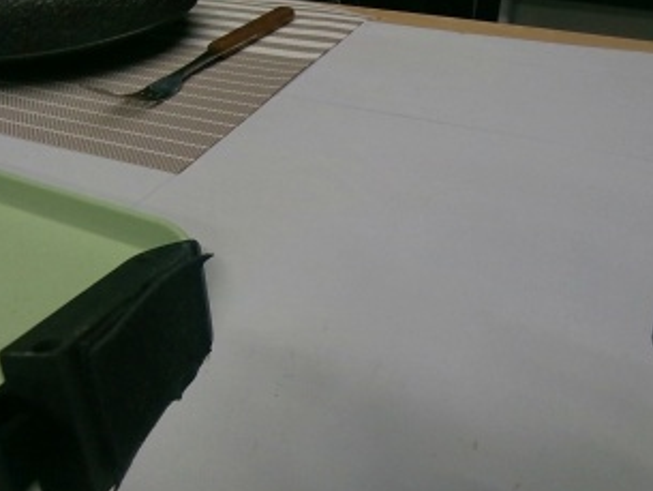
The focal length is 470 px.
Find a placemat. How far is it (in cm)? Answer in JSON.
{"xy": [48, 110], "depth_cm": 28.1}
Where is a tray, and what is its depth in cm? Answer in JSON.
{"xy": [35, 239], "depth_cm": 18.9}
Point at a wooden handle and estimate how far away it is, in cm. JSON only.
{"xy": [268, 22], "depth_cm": 37.7}
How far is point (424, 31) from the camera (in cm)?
38.1
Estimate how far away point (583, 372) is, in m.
0.15
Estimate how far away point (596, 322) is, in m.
0.16
